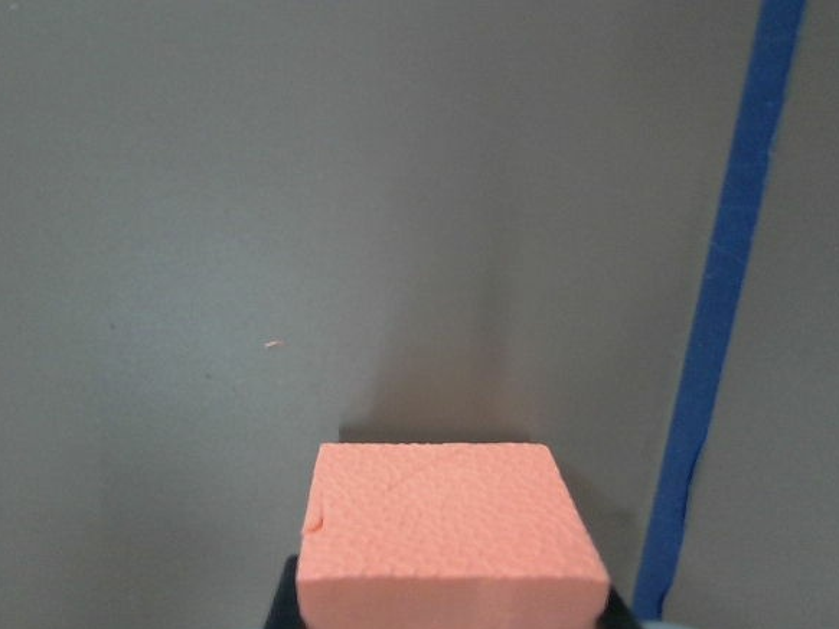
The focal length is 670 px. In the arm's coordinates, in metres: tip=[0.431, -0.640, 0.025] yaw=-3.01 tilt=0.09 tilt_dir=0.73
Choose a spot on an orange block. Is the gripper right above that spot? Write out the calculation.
Orange block: at (453, 573)
Where the gripper would land: (438, 546)
Offset right in the image ≈ 0.003 m
Offset up in the image ≈ 0.025 m (as if seen from straight overhead; perspective puts the point's pixel below the landing spot)
Image right, in the arm's axes = (cos(yaw), sin(yaw)) = (cos(-3.01), sin(-3.01)) = (-0.991, -0.131)
Image up, in the arm's axes = (-sin(yaw), cos(yaw)) = (0.131, -0.991)
Move = offset right * image right + offset up * image up = 0.003 * (-0.991, -0.131) + 0.025 * (0.131, -0.991) = (0.000, -0.025) m
Goal = tip + move = (0.431, -0.640) + (0.000, -0.025) = (0.431, -0.665) m
Length of the move = sqrt(0.000^2 + (-0.025)^2) = 0.025 m
Lined up (within 0.02 m)? 0.025 >= 0.02, so no
